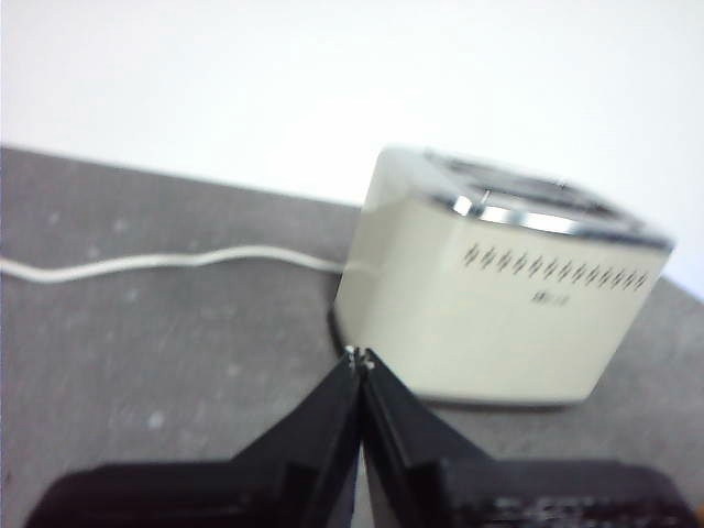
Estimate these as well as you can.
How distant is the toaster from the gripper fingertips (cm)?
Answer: 24.8
